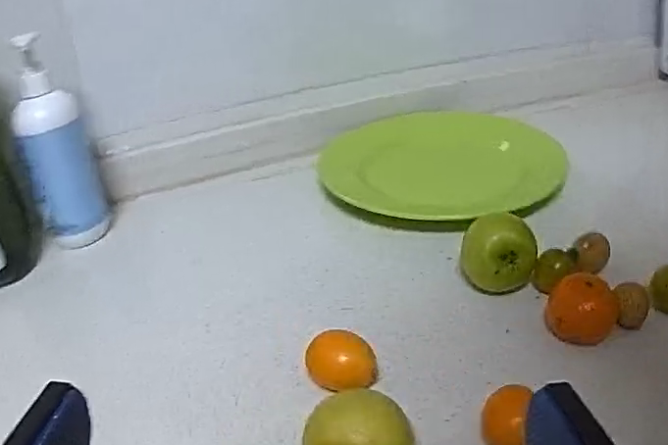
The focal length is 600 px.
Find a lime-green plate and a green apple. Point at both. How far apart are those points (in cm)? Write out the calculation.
Lime-green plate: at (442, 168), depth ≈ 53.6 cm
Green apple: at (498, 253), depth ≈ 35.8 cm
Difference across the image ≈ 6.9 cm
Depth difference = 53.6 − 35.8 = 17.8 cm
Distance = √(difference across the image² + depth difference²) = √(6.9² + 17.8²) = 19.1 cm
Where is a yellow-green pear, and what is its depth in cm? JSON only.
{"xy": [356, 444], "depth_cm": 23.9}
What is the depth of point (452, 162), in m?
0.546
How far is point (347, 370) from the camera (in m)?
0.308
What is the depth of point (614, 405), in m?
0.278
